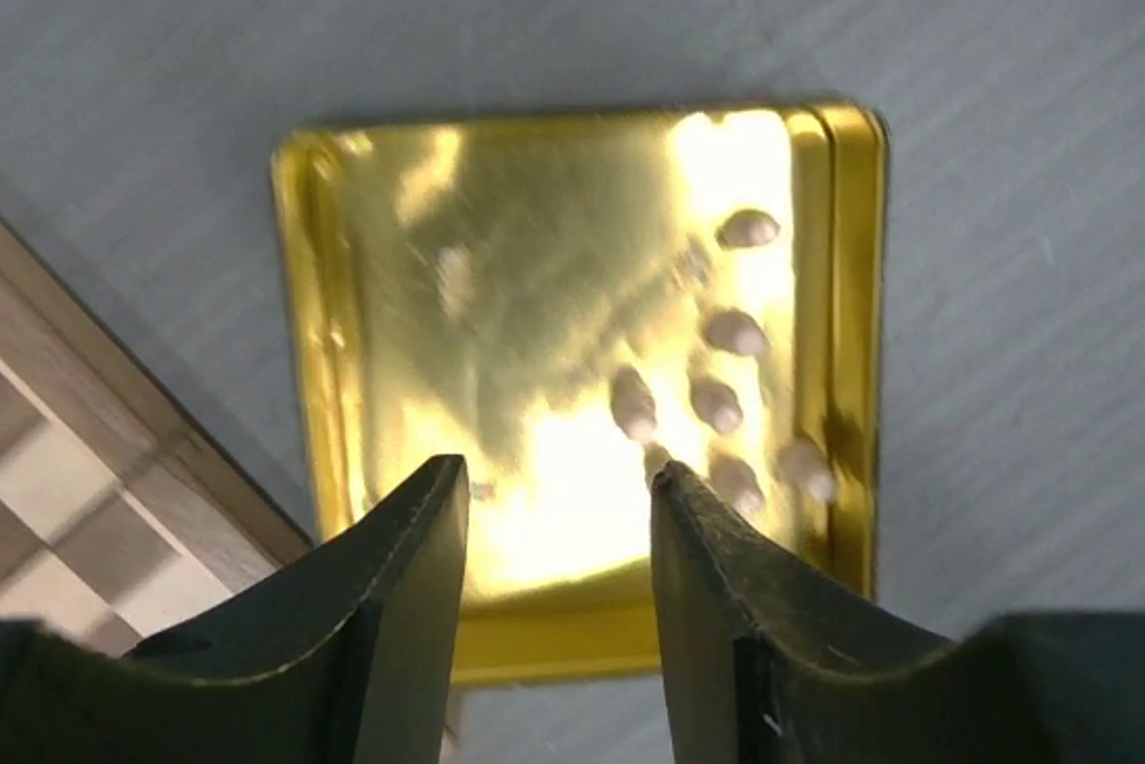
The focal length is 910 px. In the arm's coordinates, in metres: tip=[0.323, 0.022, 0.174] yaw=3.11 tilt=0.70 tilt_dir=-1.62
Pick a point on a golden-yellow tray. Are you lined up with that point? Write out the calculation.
Golden-yellow tray: at (534, 264)
Going straight down, the gripper lands at: (554, 345)
Offset right in the image: about -0.006 m
Offset up in the image: about 0.027 m
Image right, in the arm's axes = (cos(yaw), sin(yaw)) = (cos(3.11), sin(3.11)) = (-1.000, 0.032)
Image up, in the arm's axes = (-sin(yaw), cos(yaw)) = (-0.032, -1.000)
Move = offset right * image right + offset up * image up = -0.006 * (-1.000, 0.032) + 0.027 * (-0.032, -1.000) = (0.005, -0.027) m
Target = tip + move = (0.323, 0.022) + (0.005, -0.027) = (0.328, -0.005) m
Distance to move = sqrt(0.005^2 + (-0.027)^2) = 0.027 m
Lined up (within 0.02 m)? 0.027 >= 0.02, so no
